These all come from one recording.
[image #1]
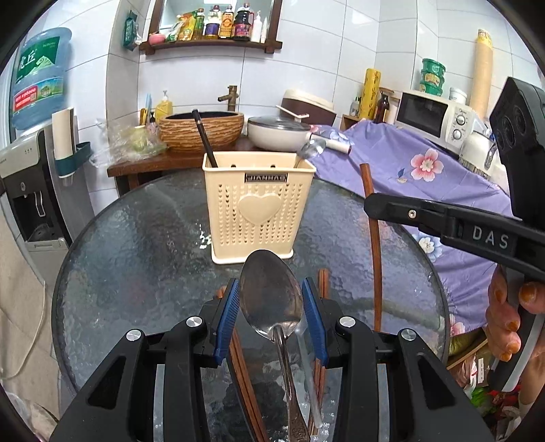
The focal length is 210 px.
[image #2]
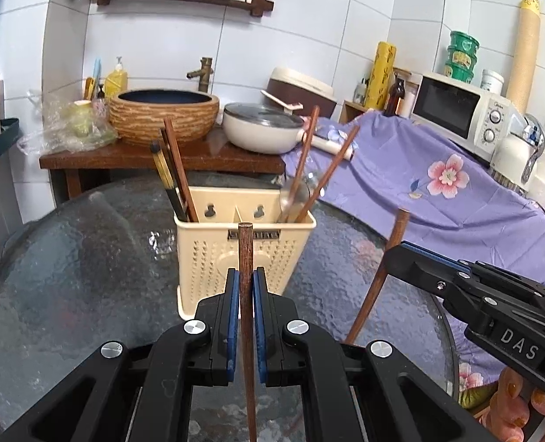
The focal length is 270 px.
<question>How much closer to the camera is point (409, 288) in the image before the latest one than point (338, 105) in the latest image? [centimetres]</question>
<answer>99.2 centimeters</answer>
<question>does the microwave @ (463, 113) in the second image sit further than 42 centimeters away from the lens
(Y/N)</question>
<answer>Y</answer>
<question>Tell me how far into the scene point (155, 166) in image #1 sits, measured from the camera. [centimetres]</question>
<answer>~67.7 centimeters</answer>
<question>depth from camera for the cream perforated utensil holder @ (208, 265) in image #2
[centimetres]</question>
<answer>~26.8 centimeters</answer>
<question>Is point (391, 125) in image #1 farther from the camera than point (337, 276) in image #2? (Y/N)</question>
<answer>Y</answer>
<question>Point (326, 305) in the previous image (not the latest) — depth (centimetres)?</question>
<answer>~9.1 centimeters</answer>
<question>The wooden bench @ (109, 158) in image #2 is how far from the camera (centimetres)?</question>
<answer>~65.2 centimeters</answer>
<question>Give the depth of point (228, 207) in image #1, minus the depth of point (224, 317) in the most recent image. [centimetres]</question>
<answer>17.1 centimeters</answer>
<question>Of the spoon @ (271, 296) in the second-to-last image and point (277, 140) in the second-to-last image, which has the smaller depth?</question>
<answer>the spoon @ (271, 296) in the second-to-last image</answer>
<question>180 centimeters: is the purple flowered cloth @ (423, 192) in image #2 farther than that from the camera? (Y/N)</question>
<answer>N</answer>
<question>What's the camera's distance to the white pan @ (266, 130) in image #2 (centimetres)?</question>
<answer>~78.7 centimeters</answer>
